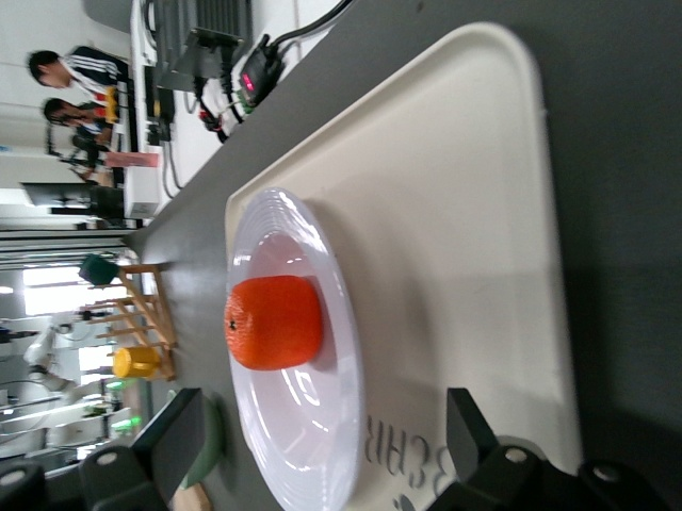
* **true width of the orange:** 68 mm
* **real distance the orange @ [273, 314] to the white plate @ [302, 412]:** 113 mm
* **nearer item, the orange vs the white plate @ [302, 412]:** the orange
